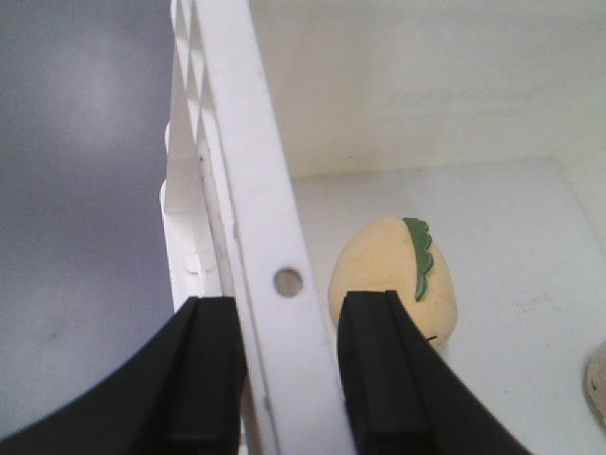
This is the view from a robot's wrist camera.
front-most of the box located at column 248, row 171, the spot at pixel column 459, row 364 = box located at column 248, row 171
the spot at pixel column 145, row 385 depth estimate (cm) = 7
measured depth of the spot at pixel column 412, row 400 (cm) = 7
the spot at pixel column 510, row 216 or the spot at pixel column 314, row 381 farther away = spot at pixel column 510, row 216
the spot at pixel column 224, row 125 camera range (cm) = 11
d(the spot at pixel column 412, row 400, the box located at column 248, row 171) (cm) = 6
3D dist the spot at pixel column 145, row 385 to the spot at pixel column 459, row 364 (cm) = 30
